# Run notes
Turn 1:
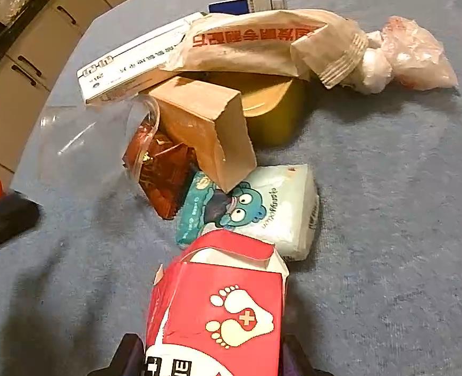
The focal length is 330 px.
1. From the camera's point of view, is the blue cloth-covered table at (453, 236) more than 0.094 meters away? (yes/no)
yes
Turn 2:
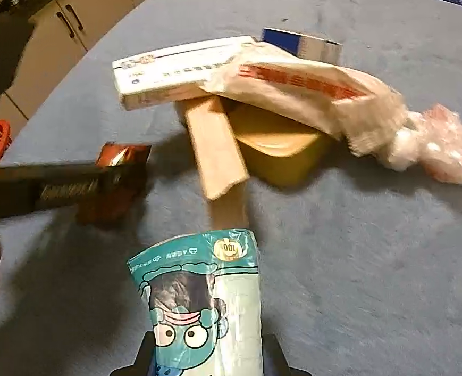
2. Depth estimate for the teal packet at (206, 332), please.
approximately 0.097 meters
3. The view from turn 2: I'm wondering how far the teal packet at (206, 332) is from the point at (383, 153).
approximately 0.160 meters
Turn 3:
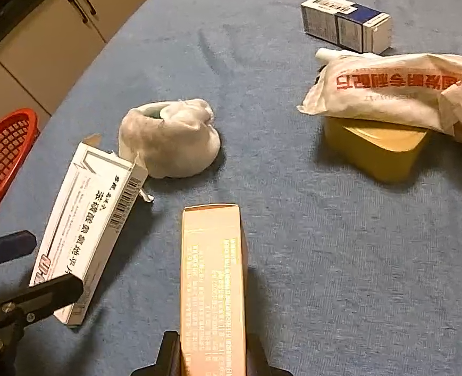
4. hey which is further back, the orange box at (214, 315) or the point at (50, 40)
the point at (50, 40)
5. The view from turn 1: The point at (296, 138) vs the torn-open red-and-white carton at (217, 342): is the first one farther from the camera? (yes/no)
yes
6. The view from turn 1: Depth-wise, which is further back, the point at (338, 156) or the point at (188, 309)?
the point at (338, 156)
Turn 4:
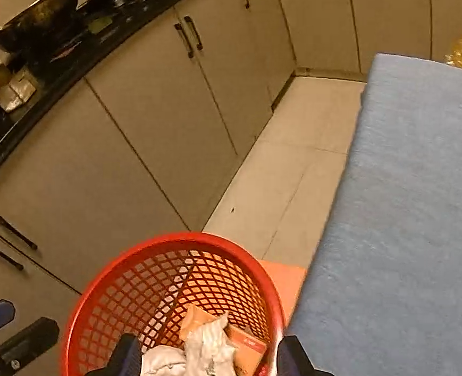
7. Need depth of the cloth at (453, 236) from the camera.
approximately 0.229 meters
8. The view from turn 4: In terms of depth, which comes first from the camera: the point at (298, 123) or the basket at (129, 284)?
the basket at (129, 284)
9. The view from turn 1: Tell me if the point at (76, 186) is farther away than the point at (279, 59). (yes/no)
yes
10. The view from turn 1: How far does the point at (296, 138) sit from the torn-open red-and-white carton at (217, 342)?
approximately 0.152 meters
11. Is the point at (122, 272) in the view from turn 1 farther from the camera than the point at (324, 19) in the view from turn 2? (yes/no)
no
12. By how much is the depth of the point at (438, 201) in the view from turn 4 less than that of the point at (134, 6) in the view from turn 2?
1.101 meters
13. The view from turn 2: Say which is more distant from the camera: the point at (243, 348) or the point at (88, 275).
the point at (88, 275)
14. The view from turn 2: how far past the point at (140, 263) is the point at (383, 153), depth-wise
approximately 0.078 meters
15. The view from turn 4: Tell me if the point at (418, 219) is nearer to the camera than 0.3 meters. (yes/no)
yes
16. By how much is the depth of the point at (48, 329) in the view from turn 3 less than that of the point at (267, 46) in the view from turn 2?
0.036 meters
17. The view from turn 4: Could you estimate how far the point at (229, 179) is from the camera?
approximately 1.355 meters
